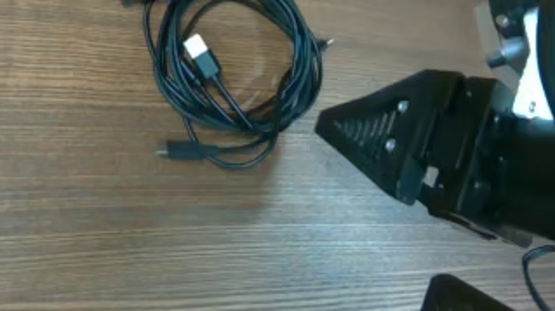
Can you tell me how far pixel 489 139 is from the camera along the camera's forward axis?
0.282 meters

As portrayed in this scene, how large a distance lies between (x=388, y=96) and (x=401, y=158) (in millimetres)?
39

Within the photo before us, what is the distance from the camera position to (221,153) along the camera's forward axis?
0.391m

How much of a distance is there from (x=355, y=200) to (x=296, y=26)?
13.8 cm

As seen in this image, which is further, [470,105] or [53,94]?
[53,94]

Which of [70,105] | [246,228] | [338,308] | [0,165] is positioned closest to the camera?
[0,165]

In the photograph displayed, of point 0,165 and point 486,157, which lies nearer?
point 486,157

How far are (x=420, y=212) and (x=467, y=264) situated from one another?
0.203ft

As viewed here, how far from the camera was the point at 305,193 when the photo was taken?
16.67 inches

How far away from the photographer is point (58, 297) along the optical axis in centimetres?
33.1

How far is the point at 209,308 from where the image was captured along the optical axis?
15.01 inches

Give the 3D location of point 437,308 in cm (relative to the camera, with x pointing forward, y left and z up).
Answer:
(10.0, -2.5, -2.4)

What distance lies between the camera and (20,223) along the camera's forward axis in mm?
320

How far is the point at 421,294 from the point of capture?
472 millimetres

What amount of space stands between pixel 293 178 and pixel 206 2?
140 millimetres

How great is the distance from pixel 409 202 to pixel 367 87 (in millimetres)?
178

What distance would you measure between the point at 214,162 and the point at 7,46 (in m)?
0.155

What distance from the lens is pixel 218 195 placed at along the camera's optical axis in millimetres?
387

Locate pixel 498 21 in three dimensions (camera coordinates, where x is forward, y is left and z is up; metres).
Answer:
(0.309, -0.111, 0.070)

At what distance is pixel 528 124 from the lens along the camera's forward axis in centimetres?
29.0

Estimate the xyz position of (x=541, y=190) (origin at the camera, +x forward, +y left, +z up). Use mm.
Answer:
(274, -113, -14)

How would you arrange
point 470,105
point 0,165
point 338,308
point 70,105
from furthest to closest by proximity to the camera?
point 338,308, point 70,105, point 0,165, point 470,105

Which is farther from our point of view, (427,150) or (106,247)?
(106,247)
